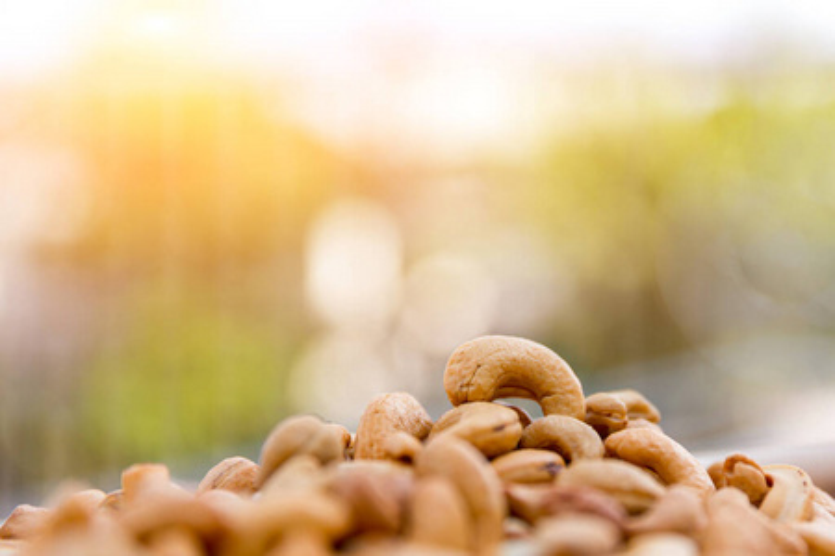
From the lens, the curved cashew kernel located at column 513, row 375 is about 23.6 cm away.
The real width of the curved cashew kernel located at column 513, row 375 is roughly 1.2 cm.
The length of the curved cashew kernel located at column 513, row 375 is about 2.6 cm.
